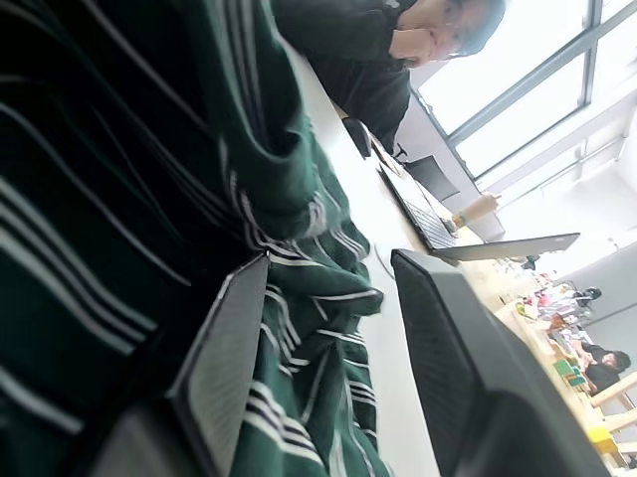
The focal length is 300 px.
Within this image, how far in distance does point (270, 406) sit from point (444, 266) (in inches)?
2.49

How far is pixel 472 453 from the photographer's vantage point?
0.061 metres

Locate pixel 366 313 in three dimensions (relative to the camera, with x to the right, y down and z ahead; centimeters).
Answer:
(2.2, 3.1, 15.1)

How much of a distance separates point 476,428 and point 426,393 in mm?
15

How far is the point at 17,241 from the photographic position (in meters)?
0.082

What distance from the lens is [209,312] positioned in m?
0.064

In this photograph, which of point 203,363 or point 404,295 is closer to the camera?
point 203,363

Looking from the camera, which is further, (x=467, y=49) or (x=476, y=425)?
(x=467, y=49)

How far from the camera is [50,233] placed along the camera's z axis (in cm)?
8.7

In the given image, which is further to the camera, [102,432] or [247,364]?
[247,364]

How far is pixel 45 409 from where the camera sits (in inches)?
2.92

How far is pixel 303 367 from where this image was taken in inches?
4.78

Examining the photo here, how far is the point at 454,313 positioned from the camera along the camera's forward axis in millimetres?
64

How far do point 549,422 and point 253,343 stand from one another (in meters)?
0.065

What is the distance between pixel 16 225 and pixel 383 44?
917 millimetres

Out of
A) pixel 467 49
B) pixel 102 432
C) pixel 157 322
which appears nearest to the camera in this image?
pixel 102 432

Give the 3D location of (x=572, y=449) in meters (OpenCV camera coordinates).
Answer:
(0.042, 0.033, 0.050)

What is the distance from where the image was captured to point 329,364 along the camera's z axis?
4.97 inches

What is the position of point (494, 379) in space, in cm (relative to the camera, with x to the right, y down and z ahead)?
(3.3, 2.5, 5.8)

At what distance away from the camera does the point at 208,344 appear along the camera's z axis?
6.0 centimetres

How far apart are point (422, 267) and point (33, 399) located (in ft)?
0.337

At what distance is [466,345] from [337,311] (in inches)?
3.17

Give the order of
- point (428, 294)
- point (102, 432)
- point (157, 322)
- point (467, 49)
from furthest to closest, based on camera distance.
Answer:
1. point (467, 49)
2. point (157, 322)
3. point (428, 294)
4. point (102, 432)
